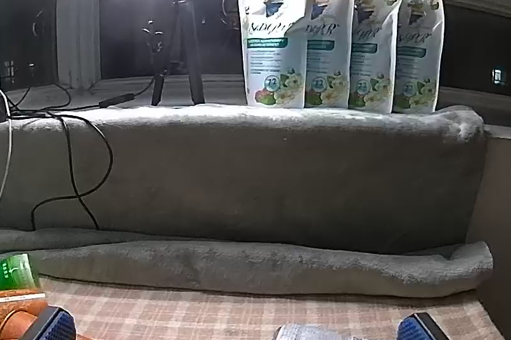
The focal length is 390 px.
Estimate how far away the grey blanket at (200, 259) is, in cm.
45.4
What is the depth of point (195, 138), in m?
0.431
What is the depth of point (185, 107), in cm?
46.7
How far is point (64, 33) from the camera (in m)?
1.055
